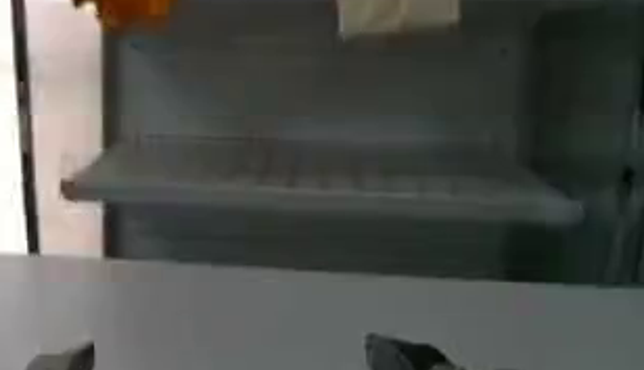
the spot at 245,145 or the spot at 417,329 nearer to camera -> The spot at 417,329.
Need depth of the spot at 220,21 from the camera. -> 4.9 feet.
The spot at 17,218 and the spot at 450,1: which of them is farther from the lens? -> The spot at 17,218.
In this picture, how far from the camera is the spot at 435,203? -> 4.0 feet.
